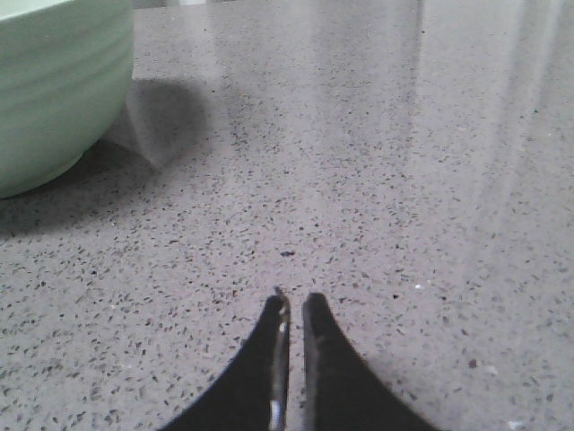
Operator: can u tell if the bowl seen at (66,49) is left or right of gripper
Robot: Left
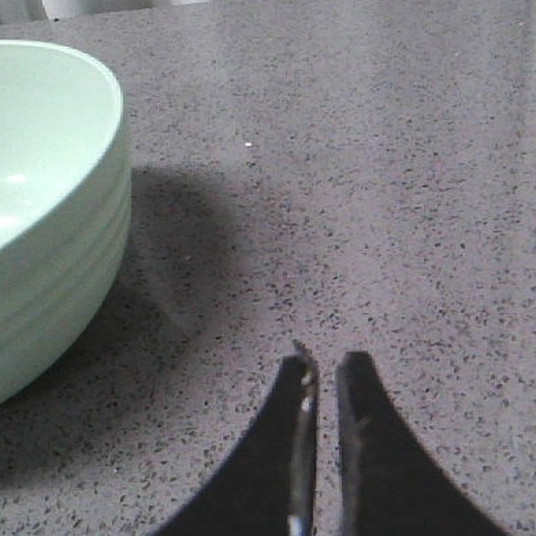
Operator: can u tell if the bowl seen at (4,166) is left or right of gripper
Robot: Left
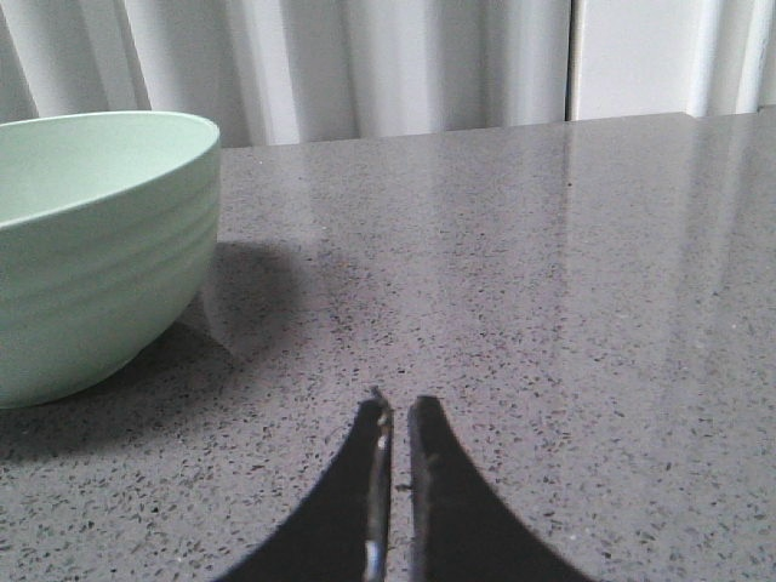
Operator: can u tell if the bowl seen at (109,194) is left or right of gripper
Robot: Left
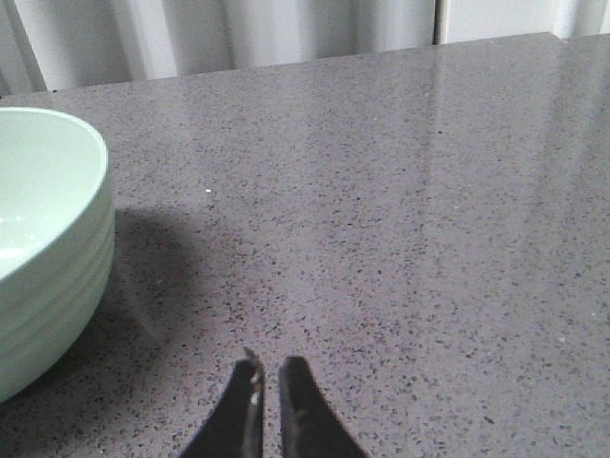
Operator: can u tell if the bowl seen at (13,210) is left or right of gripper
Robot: Left
